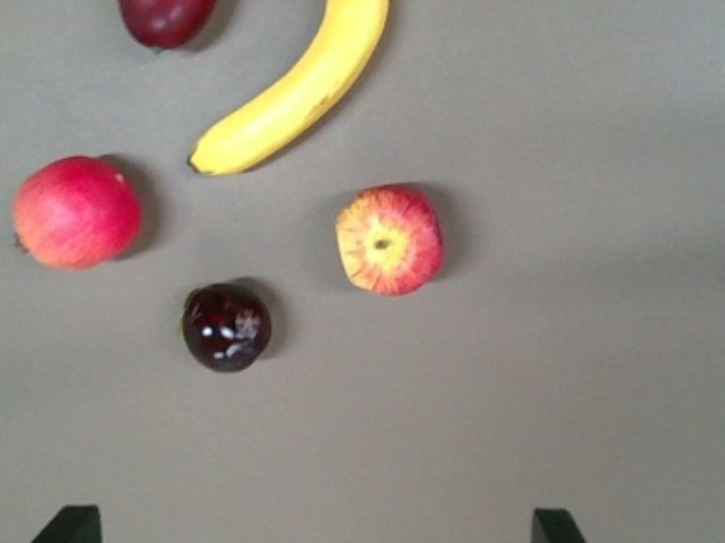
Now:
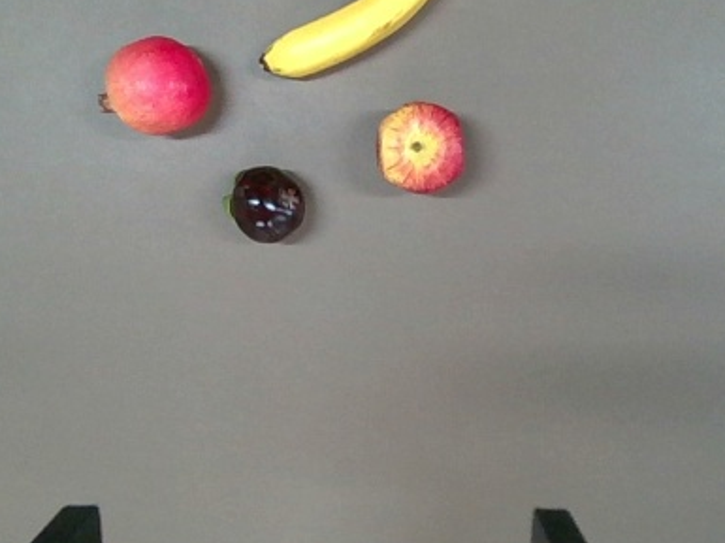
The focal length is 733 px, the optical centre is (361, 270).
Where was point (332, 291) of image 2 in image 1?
[321, 405]
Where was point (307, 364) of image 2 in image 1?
[309, 488]
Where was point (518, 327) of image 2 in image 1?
[544, 417]
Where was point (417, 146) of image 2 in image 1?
[381, 244]
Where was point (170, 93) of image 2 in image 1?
[87, 226]
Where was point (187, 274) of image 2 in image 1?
[157, 407]
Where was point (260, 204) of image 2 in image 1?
[215, 333]
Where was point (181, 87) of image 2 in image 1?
[99, 216]
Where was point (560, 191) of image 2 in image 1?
[569, 254]
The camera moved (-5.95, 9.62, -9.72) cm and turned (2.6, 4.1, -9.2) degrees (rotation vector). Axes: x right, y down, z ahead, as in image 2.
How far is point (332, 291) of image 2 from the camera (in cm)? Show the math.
Same point in image 1: (321, 405)
Lens distortion: small
Without the rotation = (321, 405) rotated by (-2.6, -4.1, 9.2) degrees = (243, 428)
Disparity in y = 428 - 291 = 137 px
Pixels from centre = 428 - 270 = 158 px
Depth = (focal length * move down - pixels from centre * move ahead) / disparity = (733 * 9.62 - 158 * (-9.72)) / 137 = (7051.46 - (-1535.76)) / 137 = 8587.22 / 137 = 62.7 cm
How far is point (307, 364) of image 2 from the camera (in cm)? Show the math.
Same point in image 1: (309, 488)
Lens distortion: small
Without the rotation = (309, 488) rotated by (-2.6, -4.1, 9.2) degrees = (217, 511)
Disparity in y = 511 - 364 = 147 px
Pixels from centre = 511 - 270 = 241 px
Depth = (focal length * move down - pixels from centre * move ahead) / disparity = (733 * 9.62 - 241 * (-9.72)) / 147 = (7051.46 - (-2342.52)) / 147 = 9393.98 / 147 = 63.9 cm
